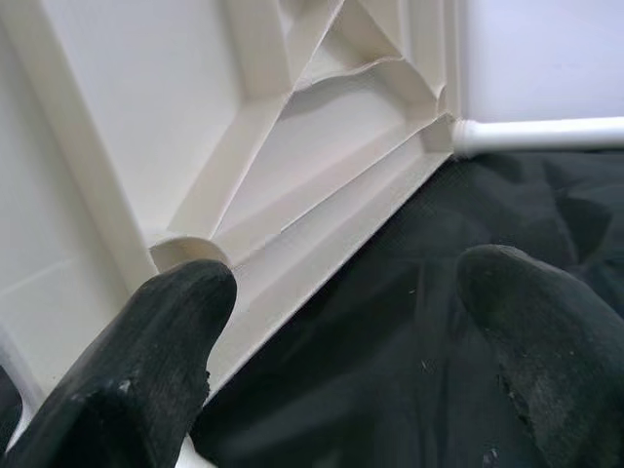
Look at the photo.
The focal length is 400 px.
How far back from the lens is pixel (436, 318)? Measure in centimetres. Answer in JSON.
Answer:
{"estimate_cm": 21.9}
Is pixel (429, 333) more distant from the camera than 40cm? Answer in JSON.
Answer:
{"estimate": false}
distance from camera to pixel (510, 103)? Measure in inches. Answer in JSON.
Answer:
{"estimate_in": 19.2}
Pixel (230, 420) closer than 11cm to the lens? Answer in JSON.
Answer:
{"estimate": false}
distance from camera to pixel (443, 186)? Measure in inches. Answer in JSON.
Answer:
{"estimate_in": 16.2}
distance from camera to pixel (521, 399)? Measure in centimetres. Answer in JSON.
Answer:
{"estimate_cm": 7.8}
